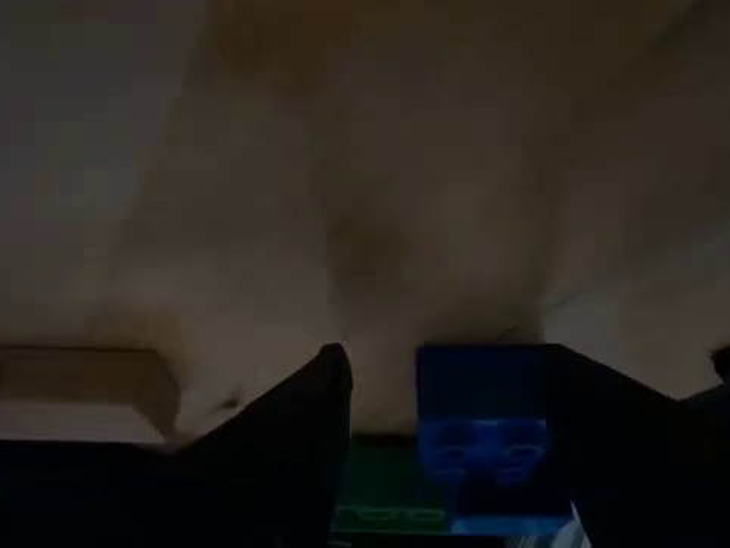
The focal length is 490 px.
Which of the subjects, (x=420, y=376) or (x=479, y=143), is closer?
(x=479, y=143)

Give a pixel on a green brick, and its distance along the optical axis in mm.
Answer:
[387, 515], 151 mm

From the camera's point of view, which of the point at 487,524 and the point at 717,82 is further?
the point at 487,524

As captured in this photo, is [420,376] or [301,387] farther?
[420,376]

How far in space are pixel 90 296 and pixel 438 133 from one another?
0.086 meters

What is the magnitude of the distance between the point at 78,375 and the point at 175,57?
0.093 metres

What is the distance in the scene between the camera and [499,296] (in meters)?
0.105

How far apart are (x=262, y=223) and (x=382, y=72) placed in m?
0.037

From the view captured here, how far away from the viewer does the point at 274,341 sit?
0.410 ft

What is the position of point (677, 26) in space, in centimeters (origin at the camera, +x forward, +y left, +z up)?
(5.9, -4.0, 3.1)

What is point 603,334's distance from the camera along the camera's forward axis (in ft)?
0.376

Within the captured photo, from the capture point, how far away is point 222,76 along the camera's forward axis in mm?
69

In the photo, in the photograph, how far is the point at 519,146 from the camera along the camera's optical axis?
75 millimetres

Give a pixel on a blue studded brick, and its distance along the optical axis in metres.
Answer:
(484,419), 0.103 metres

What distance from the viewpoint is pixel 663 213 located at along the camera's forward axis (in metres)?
0.084

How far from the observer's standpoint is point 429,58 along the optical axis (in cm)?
6.5

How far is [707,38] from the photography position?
0.060 m

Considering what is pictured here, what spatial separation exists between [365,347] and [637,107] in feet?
0.265

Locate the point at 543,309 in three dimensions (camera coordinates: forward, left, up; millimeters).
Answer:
(107, -40, -8)
